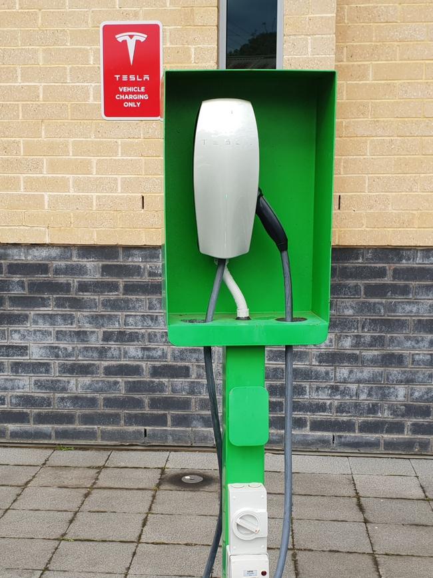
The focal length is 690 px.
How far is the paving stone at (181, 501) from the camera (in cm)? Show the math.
Opposite edges: (153, 501), (218, 504)
Actual span ≈ 36.5 cm
Span in pixels = √((218 - 153)² + (504 - 501)²) = 65 px
Depth = focal length · actual span / span in pixels = 690 · 36.5 / 65 = 387.5 cm
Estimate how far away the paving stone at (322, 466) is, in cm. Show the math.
Opposite edges: (293, 463), (349, 466)
Actual span ≈ 37.1 cm
Span in pixels = √((349 - 293)² + (466 - 463)²) = 56 px
Depth = focal length · actual span / span in pixels = 690 · 37.1 / 56 = 457.1 cm
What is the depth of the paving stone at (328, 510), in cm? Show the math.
Opposite edges: (293, 507), (360, 509)
Actual span ≈ 37.7 cm
Span in pixels = √((360 - 293)² + (509 - 507)²) = 67 px
Depth = focal length · actual span / span in pixels = 690 · 37.7 / 67 = 388.3 cm
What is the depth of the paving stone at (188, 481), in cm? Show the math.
Opposite edges: (159, 480), (218, 480)
Actual span ≈ 35.8 cm
Span in pixels = 218 - 159 = 59 px
Depth = focal length · actual span / span in pixels = 690 · 35.8 / 59 = 418.7 cm
